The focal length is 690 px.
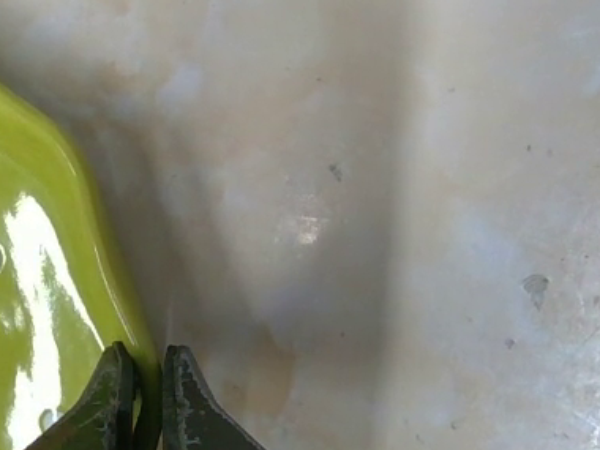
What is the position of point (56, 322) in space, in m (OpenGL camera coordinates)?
(-0.056, -0.022, -0.148)

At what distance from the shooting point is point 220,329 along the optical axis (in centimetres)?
15.1

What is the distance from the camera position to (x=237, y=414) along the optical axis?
0.15m

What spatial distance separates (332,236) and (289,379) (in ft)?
0.11

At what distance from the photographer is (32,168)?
0.475 feet

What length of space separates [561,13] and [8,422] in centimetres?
14.5

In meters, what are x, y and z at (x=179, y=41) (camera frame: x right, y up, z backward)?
(-0.027, 0.040, -0.150)

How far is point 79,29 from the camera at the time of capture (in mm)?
153

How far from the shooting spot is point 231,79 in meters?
0.15

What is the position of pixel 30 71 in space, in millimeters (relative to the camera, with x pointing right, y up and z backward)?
(-64, 37, -156)

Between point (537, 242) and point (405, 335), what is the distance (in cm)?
3.0

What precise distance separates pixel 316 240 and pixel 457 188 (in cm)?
2.9

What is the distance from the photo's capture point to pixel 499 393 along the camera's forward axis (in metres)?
0.14

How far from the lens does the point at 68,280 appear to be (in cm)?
14.7

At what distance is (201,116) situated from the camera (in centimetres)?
15.0

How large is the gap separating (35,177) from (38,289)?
0.084ft

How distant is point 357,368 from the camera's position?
146 mm

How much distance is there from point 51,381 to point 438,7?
4.49 inches
